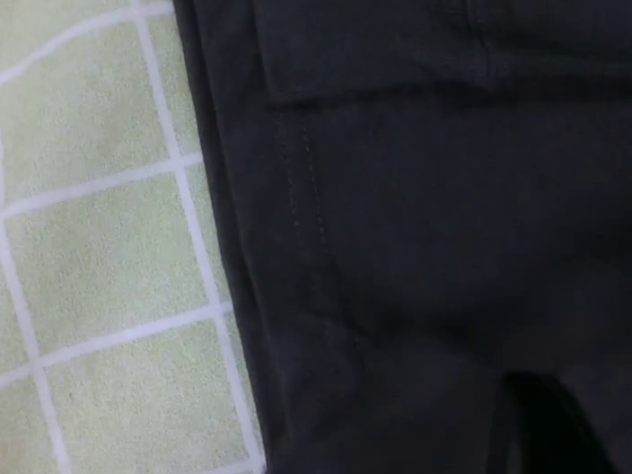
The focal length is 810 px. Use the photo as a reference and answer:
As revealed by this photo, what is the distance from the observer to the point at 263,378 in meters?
0.200

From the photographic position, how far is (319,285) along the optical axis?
0.201 metres

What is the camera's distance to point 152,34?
0.688 feet

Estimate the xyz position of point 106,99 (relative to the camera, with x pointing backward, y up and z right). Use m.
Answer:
(-0.209, 0.036, -0.054)

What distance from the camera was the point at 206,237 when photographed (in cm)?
20.6

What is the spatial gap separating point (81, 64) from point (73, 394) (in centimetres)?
8.5

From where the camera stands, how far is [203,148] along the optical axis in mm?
205

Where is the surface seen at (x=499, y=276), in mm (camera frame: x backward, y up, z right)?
(-202, -10, 45)

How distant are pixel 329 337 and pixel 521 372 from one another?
48 millimetres

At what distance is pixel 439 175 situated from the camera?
0.203 m

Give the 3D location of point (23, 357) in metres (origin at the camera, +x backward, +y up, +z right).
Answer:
(-0.201, -0.030, -0.073)

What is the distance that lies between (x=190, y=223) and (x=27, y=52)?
0.062 m

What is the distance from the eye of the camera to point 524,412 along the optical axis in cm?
10.3

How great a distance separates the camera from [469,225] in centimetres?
20.2

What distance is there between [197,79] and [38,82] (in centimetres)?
4.2

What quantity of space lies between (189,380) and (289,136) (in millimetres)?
67

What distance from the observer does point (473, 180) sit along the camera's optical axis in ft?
0.665
